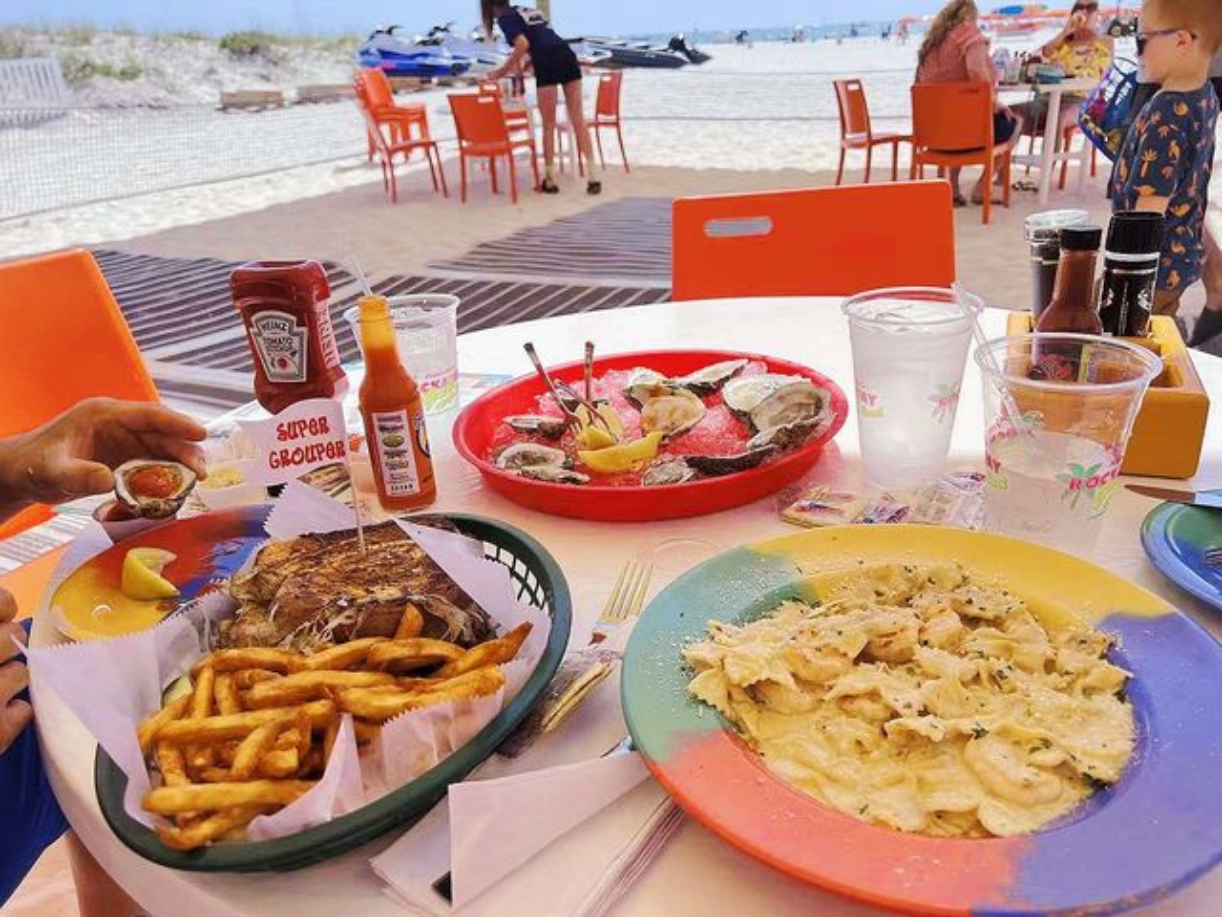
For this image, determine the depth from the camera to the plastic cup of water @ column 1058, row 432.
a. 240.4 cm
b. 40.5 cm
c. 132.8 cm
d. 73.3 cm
d.
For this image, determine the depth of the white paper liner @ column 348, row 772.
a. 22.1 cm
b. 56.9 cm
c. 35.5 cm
b.
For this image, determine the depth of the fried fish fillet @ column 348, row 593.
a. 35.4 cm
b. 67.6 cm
b.
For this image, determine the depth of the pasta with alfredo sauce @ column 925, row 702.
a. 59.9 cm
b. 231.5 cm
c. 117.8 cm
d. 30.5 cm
a.
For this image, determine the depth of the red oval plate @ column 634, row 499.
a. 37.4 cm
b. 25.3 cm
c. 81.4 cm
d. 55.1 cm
c.
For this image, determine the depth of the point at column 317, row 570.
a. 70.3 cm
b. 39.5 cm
a.
